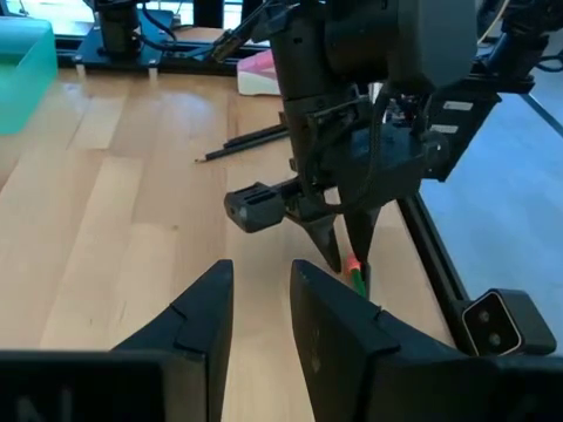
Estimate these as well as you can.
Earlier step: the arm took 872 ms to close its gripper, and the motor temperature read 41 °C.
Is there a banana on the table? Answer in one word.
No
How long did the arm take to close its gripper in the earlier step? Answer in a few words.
872 ms
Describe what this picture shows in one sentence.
A black robot arm reaches down over a light wooden table and holds a thin green item with a red end, with dark pencils lying behind it and another gripper's jaws in the foreground.
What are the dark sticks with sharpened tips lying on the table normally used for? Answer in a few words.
Writing or drawing
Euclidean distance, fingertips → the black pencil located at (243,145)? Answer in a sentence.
The Euclidean distance from the gripper fingertips to the black pencil located at (243,145) is 36.9cm.
